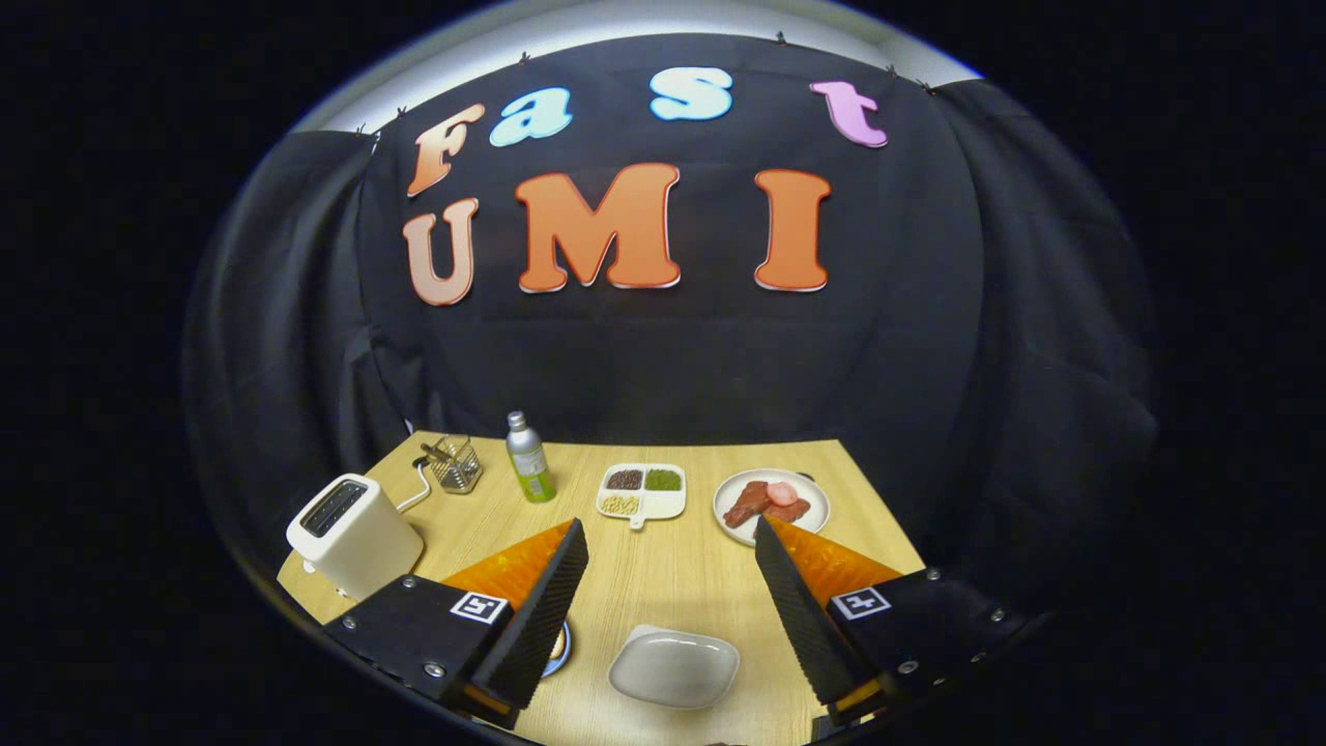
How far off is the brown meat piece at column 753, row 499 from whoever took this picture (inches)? about 20.4 inches
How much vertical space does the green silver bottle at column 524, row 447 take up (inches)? about 6.9 inches
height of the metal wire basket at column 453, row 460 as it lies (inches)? about 4.9 inches
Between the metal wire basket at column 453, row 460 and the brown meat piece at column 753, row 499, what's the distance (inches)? about 21.6 inches
